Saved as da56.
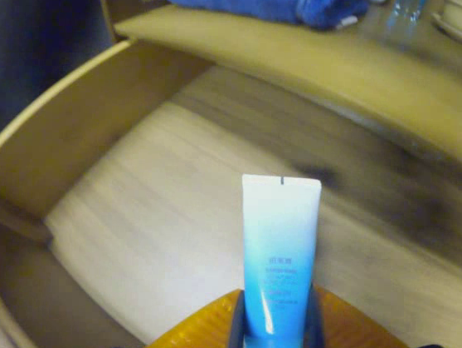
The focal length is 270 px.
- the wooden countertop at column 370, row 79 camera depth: 12 cm.
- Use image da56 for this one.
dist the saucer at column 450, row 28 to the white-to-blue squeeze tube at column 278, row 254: 32 cm.
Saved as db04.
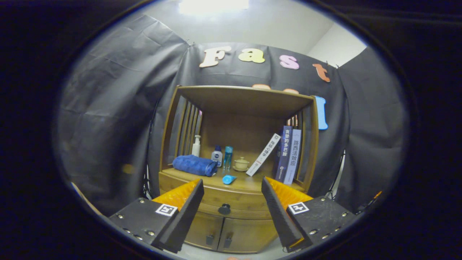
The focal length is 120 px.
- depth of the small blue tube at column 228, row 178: 36 cm.
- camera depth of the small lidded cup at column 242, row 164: 56 cm.
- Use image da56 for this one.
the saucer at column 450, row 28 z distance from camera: 18 cm.
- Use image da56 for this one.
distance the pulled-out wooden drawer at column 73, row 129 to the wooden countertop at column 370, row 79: 24 cm.
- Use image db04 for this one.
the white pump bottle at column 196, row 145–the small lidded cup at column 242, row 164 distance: 27 cm.
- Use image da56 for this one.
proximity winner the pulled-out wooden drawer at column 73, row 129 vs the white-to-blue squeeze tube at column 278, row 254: The white-to-blue squeeze tube.
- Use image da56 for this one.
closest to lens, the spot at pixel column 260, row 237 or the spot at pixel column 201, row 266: The spot at pixel column 260, row 237.
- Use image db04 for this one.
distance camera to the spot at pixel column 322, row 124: 68 cm.
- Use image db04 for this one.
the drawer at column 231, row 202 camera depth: 31 cm.
